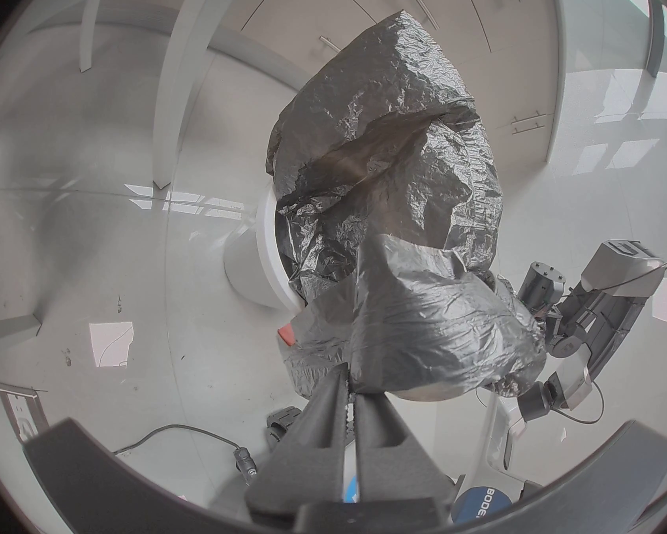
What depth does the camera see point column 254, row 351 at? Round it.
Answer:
About 15 in from the camera.
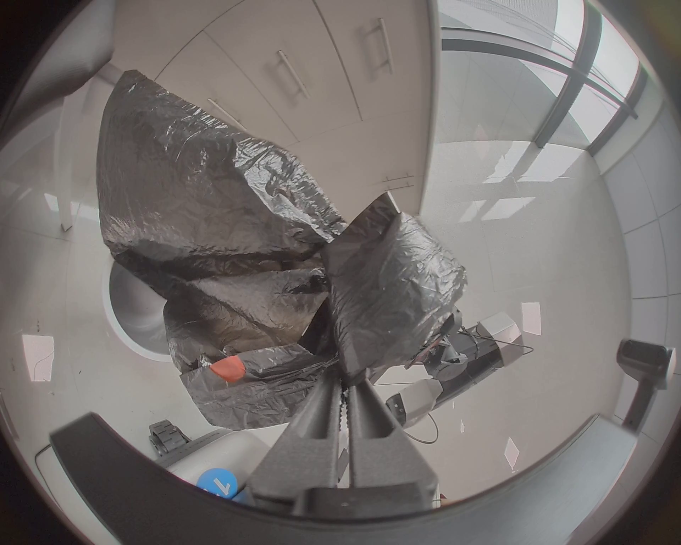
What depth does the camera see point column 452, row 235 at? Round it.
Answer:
About 41 in from the camera.
